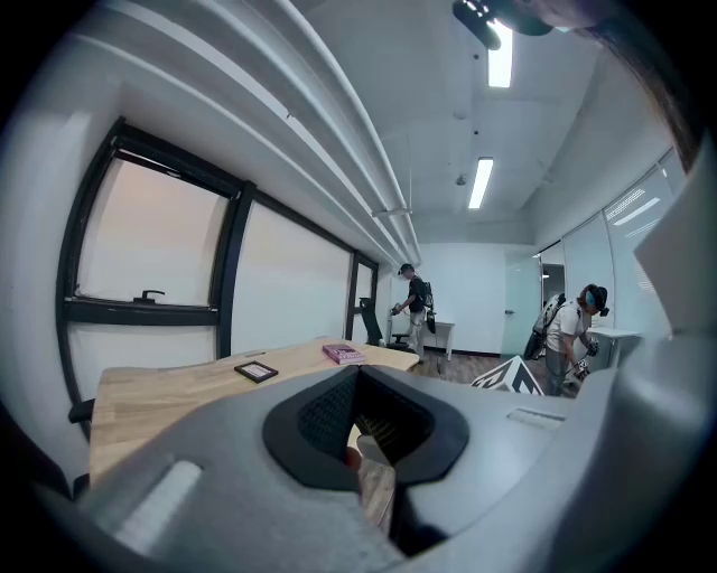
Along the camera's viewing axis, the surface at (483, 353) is 3.07 meters out.
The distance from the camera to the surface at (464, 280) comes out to 3.52 meters.
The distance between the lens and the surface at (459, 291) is 3.52 meters.
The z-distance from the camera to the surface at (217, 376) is 0.49 meters.
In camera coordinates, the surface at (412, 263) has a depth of 3.99 meters.
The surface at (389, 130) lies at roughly 1.77 meters from the camera.
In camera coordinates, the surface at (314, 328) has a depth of 1.84 meters.
